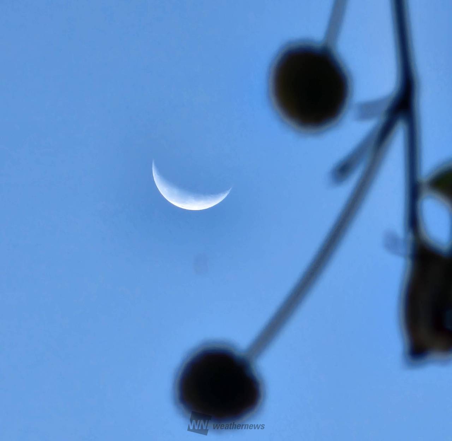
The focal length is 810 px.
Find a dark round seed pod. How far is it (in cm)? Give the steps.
Location: (308, 86)
Edges: (298, 44), (320, 127)
Size in the image = sqrt((320 - 298)^2 + (127 - 44)^2) = 86 px
Actual size ≈ 1.2 cm
Depth = focal length * actual size / size in the image = 810 * 1.2 / 86 = 11.3 cm
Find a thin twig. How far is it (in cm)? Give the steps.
Location: (323, 248)
Edges: (255, 357), (396, 119)
Size in the image = sqrt((396 - 255)^2 + (357 - 119)^2) = 277 px
Actual size ≈ 3.2 cm
Depth = focal length * actual size / size in the image = 810 * 3.2 / 277 = 9.4 cm
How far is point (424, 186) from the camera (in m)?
0.09
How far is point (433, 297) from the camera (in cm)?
8.3
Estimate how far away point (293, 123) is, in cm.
11.0
